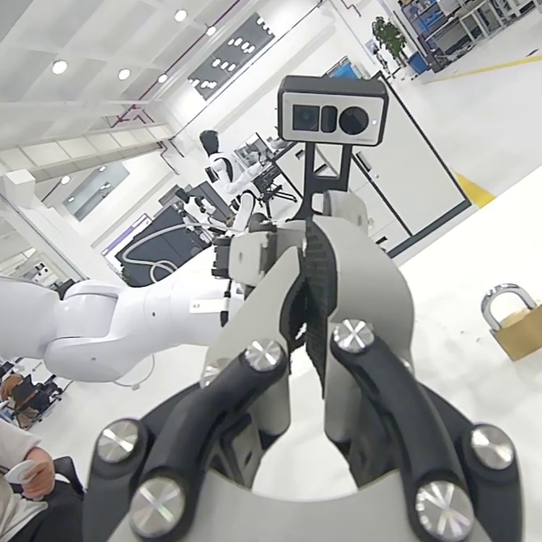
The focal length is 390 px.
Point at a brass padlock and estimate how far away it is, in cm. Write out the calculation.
Position in the image: (531, 327)
Opposite edges: (493, 335), (536, 304)
Apparent size = √((536 − 493)² + (335 − 304)²) = 53 px
True size ≈ 4.2 cm
Distance = focal length × true size / apparent size = 390 × 4.2 / 53 = 30.9 cm
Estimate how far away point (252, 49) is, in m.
6.109
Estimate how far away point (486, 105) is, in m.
3.455
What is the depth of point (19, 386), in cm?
451.0
